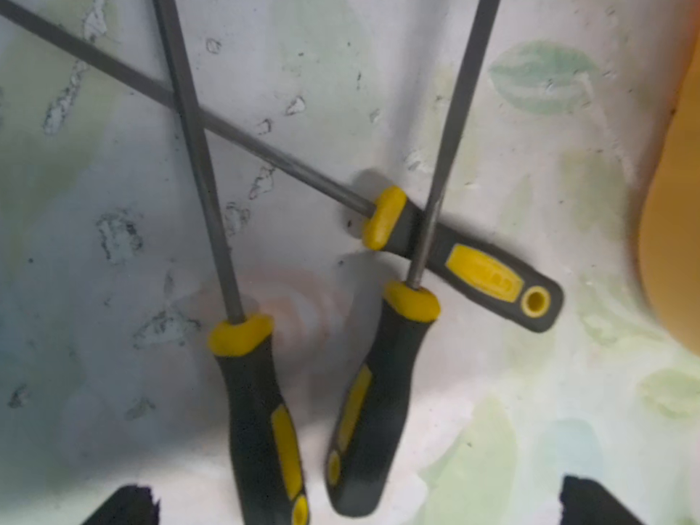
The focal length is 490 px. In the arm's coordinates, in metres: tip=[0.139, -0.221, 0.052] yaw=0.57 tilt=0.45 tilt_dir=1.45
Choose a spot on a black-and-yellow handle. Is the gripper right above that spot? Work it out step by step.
Black-and-yellow handle: pixel (266, 462)
Going straight down, the gripper lands at: (314, 381)
Gap right in the image ~ -0.015 m
Gap up in the image ~ -0.011 m
Image right, in the arm's axes = (cos(yaw), sin(yaw)) = (cos(0.57), sin(0.57)) = (0.842, 0.540)
Image up, in the arm's axes = (-sin(yaw), cos(yaw)) = (-0.540, 0.842)
Move = gap right * image right + gap up * image up = -0.015 * (0.842, 0.540) + (-0.011) * (-0.540, 0.842) = (-0.007, -0.017) m
Target = tip + move = (0.139, -0.221) + (-0.007, -0.017) = (0.132, -0.238) m
Length of the move = sqrt((-0.007)**2 + (-0.017)**2) = 0.018 m
Lined up (within 0.02 m)? 0.018 < 0.02, so yes
